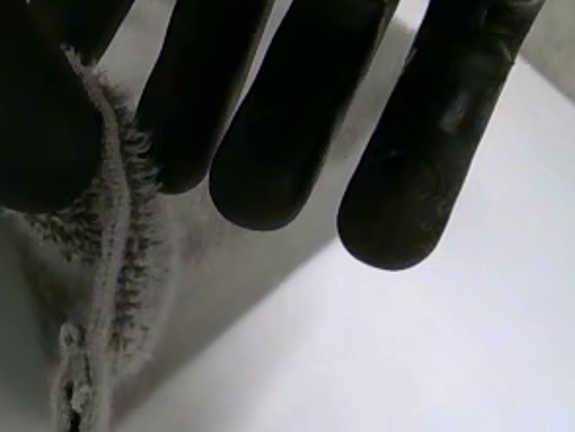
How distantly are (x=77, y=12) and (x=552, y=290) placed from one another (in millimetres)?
309

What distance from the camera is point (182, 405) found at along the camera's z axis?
0.665ft

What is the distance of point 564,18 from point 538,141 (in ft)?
0.555

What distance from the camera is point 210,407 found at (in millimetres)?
209

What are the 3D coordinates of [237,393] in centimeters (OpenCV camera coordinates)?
(-1.4, 5.1, 21.8)

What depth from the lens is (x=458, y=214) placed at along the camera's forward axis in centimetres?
39.0

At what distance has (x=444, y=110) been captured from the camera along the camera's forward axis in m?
0.121

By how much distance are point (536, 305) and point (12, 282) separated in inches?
10.02

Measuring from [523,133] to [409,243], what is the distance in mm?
451

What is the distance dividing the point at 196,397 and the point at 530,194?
313 mm

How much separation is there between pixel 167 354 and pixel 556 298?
0.778ft

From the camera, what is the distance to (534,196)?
471 mm

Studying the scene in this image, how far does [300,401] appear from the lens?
231 millimetres

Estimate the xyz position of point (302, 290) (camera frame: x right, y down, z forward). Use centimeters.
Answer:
(0.4, 2.6, 27.1)

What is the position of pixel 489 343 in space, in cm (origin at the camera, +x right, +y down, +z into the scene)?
(7.8, 5.1, 32.2)

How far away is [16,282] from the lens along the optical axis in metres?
0.195

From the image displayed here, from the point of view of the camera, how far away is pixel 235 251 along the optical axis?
0.862ft

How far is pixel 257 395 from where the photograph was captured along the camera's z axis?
0.731 ft
